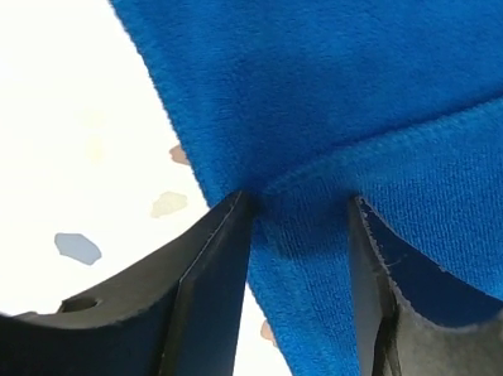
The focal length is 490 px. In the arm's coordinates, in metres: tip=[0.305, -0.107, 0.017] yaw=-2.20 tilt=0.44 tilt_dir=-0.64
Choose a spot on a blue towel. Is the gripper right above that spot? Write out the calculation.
Blue towel: at (416, 5)
Where the gripper would land: (297, 198)
Gap right in the picture ≈ 0.033 m
Gap up in the picture ≈ 0.059 m
Picture right, in the arm's axes = (cos(yaw), sin(yaw)) = (cos(-2.20), sin(-2.20)) = (-0.589, -0.808)
Picture up, in the arm's axes = (-sin(yaw), cos(yaw)) = (0.808, -0.589)
Move = gap right × picture right + gap up × picture up = 0.033 × (-0.589, -0.808) + 0.059 × (0.808, -0.589) = (0.028, -0.061) m
Target = tip + move = (0.305, -0.107) + (0.028, -0.061) = (0.333, -0.168) m
Length of the move = √(0.028² + (-0.061)²) = 0.067 m
Lined up (within 0.02 m)? 0.067 ≥ 0.02, so no
